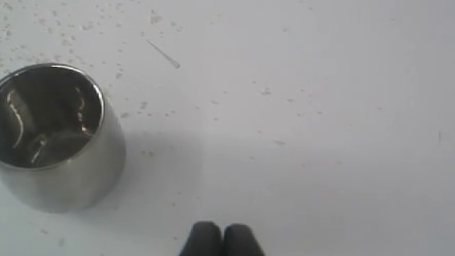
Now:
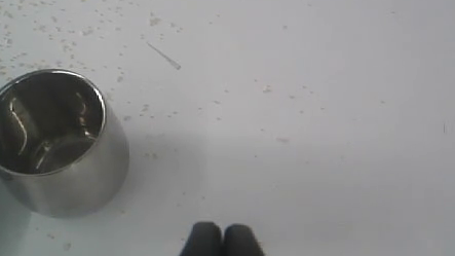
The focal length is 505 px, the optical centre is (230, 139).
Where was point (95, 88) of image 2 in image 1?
[94, 84]
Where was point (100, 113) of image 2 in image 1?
[98, 109]
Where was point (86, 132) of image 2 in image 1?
[83, 127]
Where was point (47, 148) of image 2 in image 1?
[43, 142]
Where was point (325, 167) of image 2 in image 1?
[321, 171]
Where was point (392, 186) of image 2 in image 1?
[388, 193]
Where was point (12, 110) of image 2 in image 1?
[10, 103]
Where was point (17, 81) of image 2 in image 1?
[17, 74]
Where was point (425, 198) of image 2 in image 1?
[420, 206]
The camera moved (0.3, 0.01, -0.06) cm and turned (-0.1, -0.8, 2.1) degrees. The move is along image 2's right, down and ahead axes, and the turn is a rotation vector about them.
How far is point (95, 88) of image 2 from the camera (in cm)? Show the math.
Match in image 1: (94, 84)
Lens distortion: small
Corrected for the turn = (94, 84) rotated by (0.1, 0.8, -2.1) degrees = (100, 88)
Parallax in x = 100 − 95 = 5 px, too small to triangulate
Estimated depth ≈ 30.8 cm
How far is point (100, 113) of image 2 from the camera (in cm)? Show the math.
Match in image 1: (98, 109)
Lens distortion: small
Corrected for the turn = (98, 109) rotated by (0.1, 0.8, -2.1) degrees = (104, 113)
Parallax in x = 104 − 100 = 4 px, too small to triangulate
Estimated depth ≈ 32.4 cm
